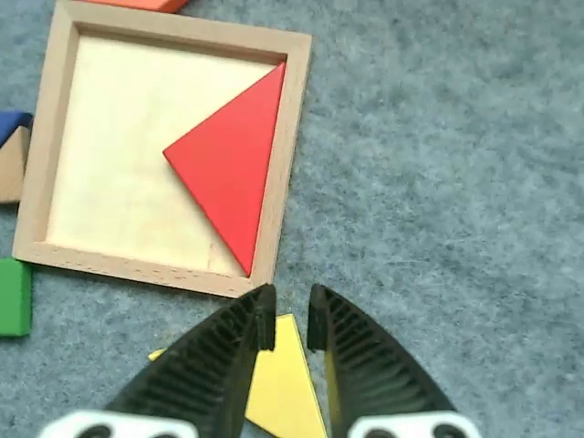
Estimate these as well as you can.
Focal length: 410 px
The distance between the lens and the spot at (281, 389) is 18 centimeters.
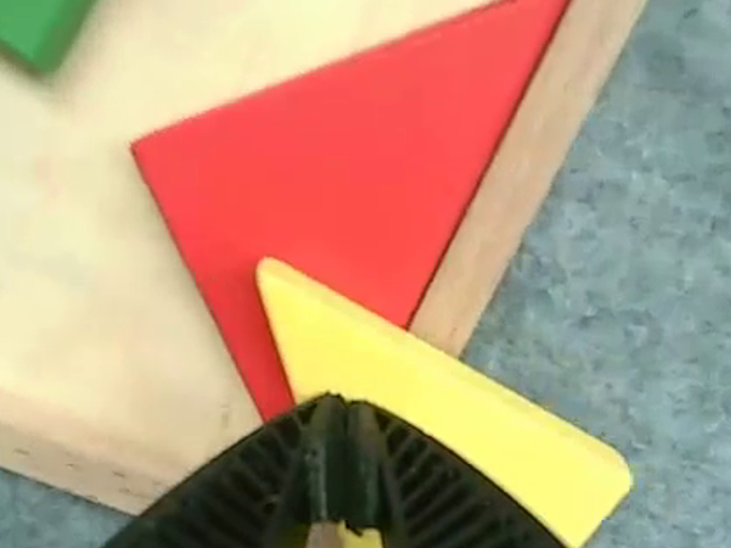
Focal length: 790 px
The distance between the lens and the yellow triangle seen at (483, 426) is 12 centimeters.
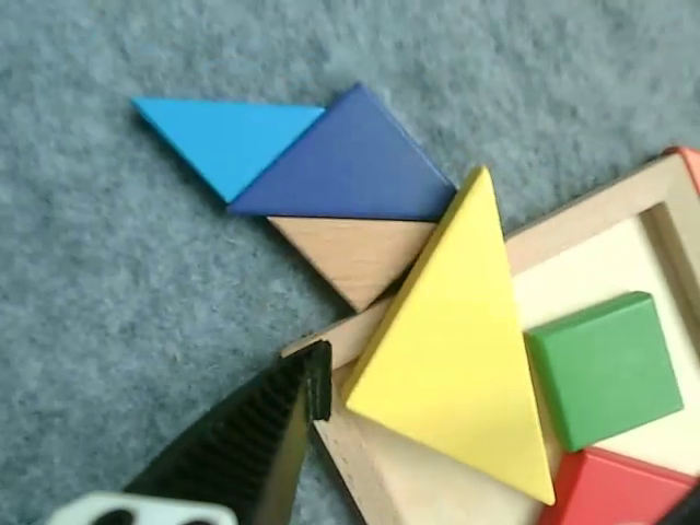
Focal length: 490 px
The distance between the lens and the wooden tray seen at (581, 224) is 13 centimeters.
